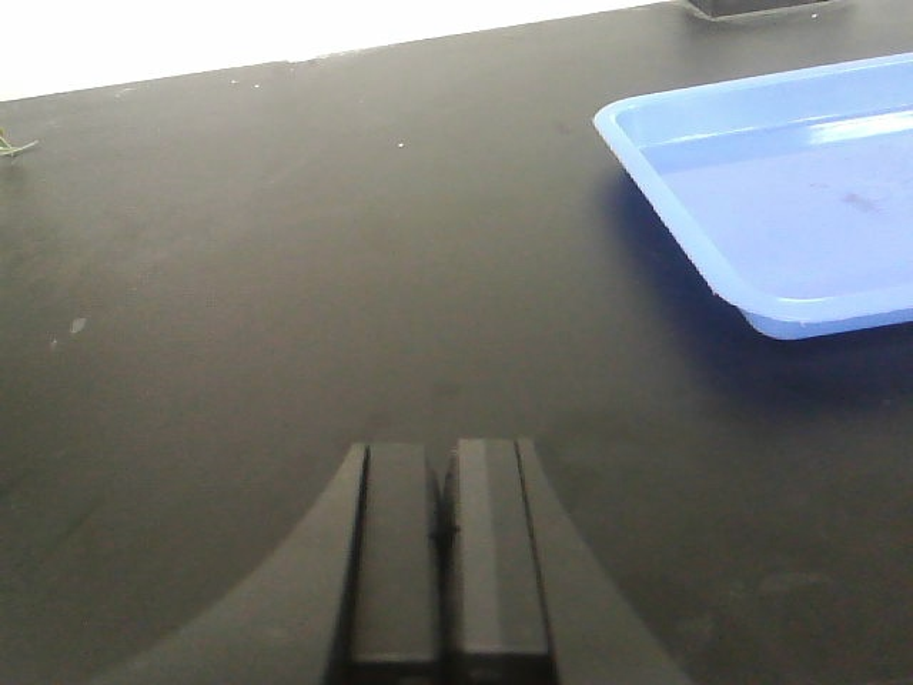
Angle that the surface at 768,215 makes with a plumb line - 89 degrees
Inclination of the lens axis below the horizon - 39 degrees
